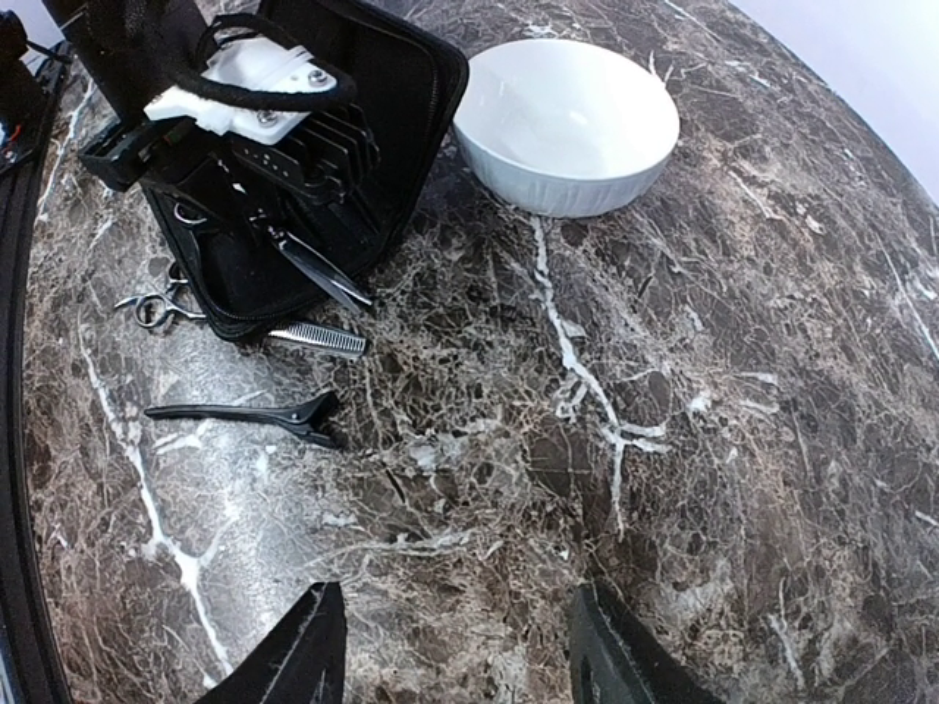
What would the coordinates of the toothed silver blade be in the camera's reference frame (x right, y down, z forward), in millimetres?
(-63, -6, 250)
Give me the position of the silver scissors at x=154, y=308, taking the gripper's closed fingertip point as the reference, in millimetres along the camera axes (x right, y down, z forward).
(-184, -79, 175)
